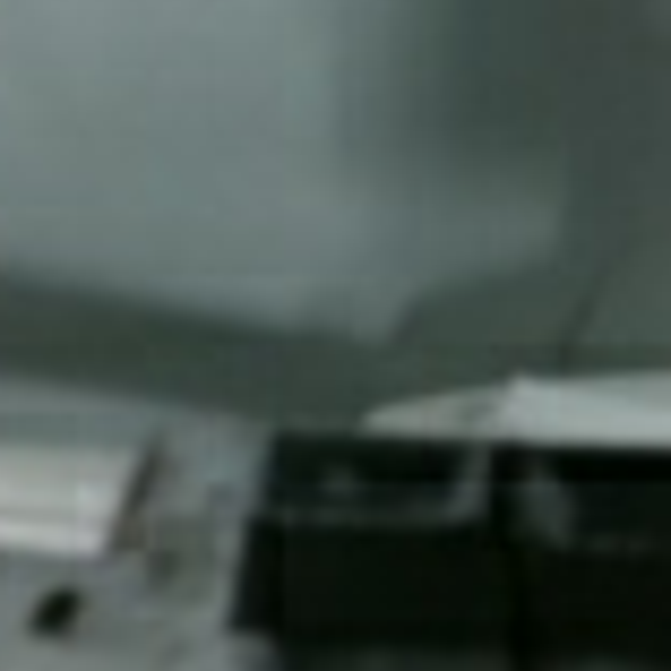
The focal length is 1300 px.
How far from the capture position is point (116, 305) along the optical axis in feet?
0.270

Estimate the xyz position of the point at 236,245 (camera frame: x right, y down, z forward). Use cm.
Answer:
(-0.6, -0.6, 8.0)

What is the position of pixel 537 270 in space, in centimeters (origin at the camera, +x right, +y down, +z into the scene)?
(1.2, -0.4, 7.9)

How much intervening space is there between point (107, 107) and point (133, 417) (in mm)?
20

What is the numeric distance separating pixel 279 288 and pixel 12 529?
0.070ft

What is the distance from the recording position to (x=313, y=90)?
7.5 centimetres

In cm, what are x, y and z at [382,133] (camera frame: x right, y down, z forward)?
(0.3, -1.2, 7.6)

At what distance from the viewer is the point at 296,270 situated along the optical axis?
0.263ft

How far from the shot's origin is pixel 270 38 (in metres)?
0.075

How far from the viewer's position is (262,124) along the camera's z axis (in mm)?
77

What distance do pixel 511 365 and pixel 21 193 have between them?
0.031 meters

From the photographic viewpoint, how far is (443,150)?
7.6 cm

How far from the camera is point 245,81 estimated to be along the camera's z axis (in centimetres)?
7.6

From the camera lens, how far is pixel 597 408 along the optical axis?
0.075 metres

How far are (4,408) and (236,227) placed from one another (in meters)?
0.020

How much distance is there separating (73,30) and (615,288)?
35 mm

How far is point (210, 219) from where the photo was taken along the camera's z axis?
0.079m
